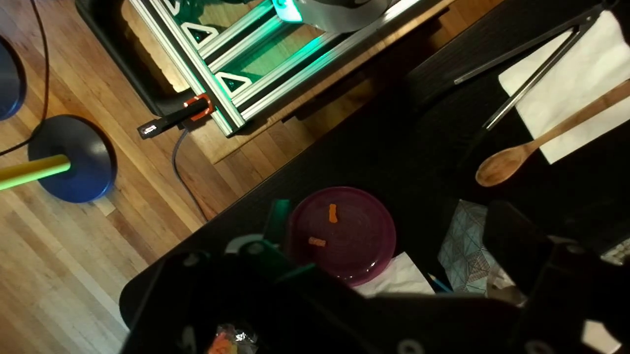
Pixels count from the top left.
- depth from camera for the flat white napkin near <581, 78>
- 21.2in.
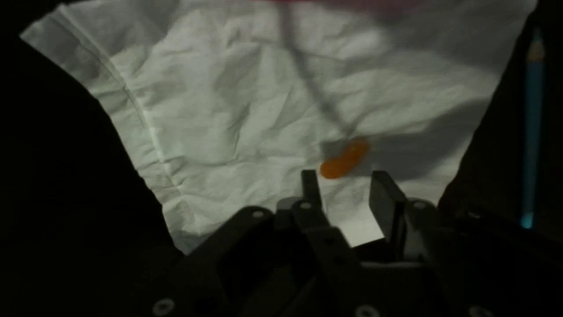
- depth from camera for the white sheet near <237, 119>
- 6.9in.
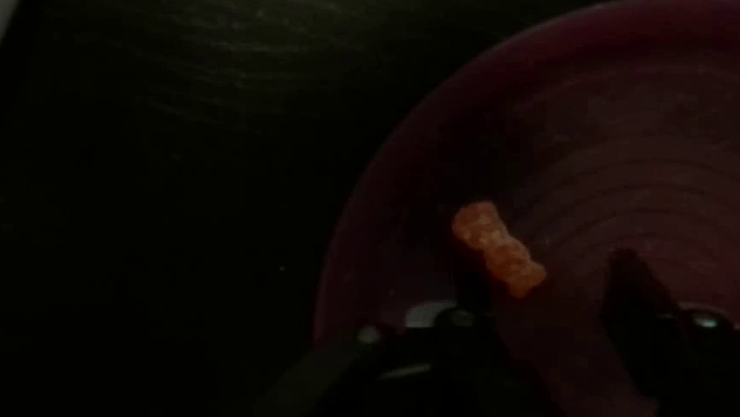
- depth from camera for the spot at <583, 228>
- 6.9in.
